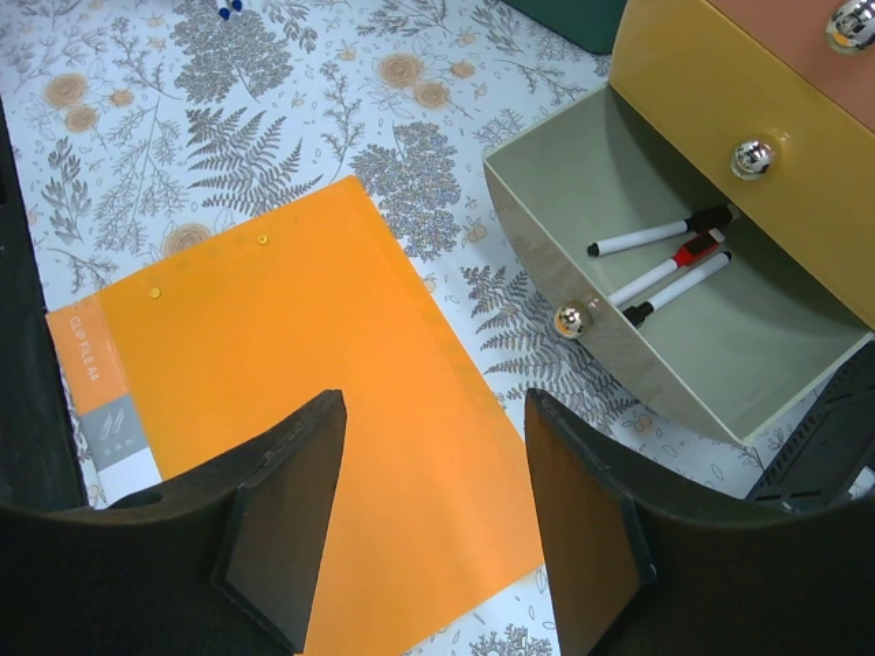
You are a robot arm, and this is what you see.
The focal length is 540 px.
[INFO] the orange drawer near (788,26) left/right from fingers: Right by 0.151 metres.
[INFO] the orange folder lateral position vs fingertips: Left by 0.100 metres.
[INFO] the orange folder depth along approach from the fingertips: 0.184 metres.
[INFO] fingertips to the orange drawer near (788,26) along approach axis: 0.168 metres.
